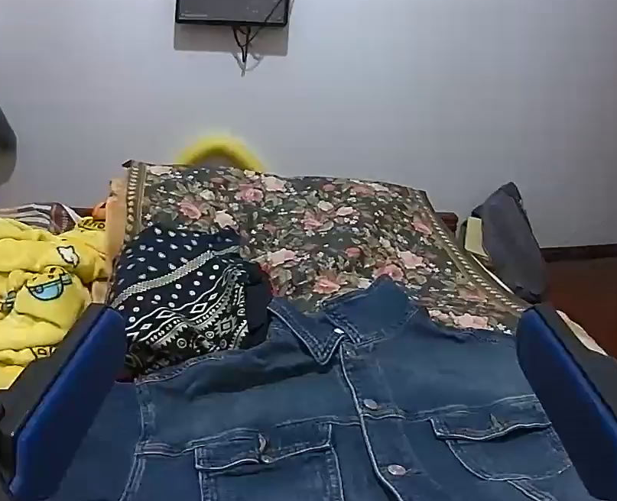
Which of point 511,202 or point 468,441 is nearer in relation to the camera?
point 468,441

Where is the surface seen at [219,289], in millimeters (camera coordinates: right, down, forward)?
(-119, 54, 618)

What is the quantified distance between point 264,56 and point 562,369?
1656mm

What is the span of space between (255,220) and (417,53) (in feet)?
3.564

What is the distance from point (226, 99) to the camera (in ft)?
5.328

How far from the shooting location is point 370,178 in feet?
5.947

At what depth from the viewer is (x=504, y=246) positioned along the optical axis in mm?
1720

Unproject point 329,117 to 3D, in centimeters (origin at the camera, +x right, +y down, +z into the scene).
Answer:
(7.7, -49.2, 169.4)

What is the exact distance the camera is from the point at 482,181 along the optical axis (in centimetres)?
187.5

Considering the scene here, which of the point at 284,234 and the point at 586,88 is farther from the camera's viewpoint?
the point at 586,88

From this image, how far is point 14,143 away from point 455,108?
1774 mm

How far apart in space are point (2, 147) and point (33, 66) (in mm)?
344

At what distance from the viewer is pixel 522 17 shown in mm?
1591

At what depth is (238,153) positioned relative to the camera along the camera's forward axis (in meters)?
1.696

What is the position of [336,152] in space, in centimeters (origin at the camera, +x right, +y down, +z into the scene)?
(10.8, -37.3, 175.5)

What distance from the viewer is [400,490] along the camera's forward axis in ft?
1.079

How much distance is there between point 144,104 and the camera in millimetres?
1593

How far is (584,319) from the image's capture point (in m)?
1.629

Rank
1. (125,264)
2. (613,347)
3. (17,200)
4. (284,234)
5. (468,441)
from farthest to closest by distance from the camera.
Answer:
(17,200) → (613,347) → (284,234) → (125,264) → (468,441)

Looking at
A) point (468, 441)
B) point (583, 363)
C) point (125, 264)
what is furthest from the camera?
point (125, 264)

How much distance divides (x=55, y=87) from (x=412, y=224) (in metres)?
1.405

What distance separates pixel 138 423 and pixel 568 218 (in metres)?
2.144

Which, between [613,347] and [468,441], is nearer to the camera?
[468,441]
